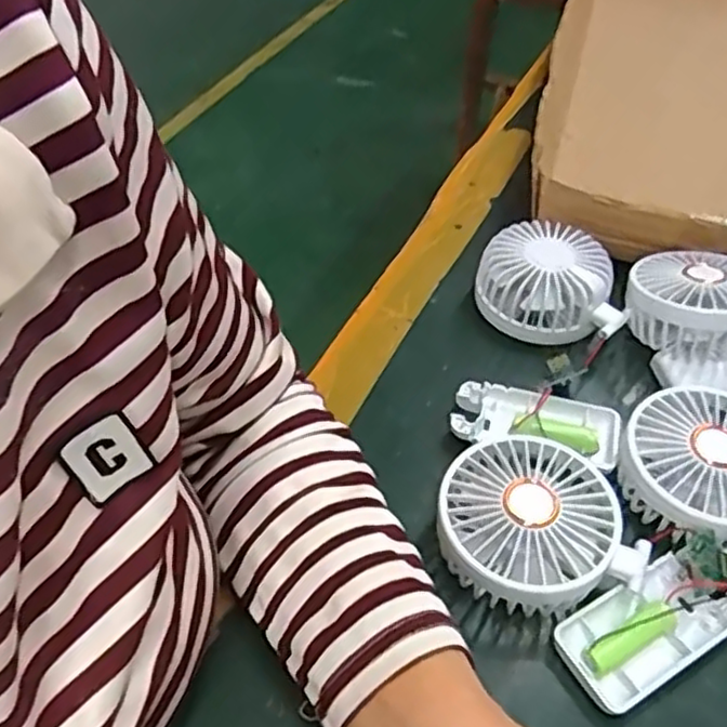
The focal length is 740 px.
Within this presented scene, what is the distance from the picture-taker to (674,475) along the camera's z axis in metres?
0.40

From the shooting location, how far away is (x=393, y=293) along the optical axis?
516 millimetres

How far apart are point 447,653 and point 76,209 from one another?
0.20 m

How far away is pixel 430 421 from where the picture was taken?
45.6 centimetres

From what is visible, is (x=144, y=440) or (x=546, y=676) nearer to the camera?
(x=144, y=440)

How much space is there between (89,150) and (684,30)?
2.945 ft

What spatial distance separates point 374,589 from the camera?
0.968 feet

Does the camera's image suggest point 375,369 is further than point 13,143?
Yes

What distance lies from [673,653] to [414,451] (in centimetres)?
17.2

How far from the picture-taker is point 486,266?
504 millimetres

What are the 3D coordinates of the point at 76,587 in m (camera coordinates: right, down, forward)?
(-0.089, 0.070, 0.231)

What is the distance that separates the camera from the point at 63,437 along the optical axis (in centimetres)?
22.2

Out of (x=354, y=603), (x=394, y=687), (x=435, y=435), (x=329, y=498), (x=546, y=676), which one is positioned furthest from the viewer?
(x=435, y=435)

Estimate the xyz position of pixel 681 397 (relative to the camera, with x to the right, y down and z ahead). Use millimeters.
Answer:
(177, 19, 415)

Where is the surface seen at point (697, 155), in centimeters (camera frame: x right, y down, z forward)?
(37.9, -23.7, 84.4)

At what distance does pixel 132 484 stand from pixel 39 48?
0.433 feet

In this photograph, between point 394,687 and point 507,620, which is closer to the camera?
point 394,687

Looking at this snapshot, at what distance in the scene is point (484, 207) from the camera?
23.90 inches

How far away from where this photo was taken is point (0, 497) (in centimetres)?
19.6

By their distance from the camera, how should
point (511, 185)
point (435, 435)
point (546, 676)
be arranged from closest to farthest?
point (546, 676) → point (435, 435) → point (511, 185)

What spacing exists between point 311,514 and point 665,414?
209mm

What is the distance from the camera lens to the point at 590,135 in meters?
0.90

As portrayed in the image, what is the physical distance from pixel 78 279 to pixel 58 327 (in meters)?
0.01
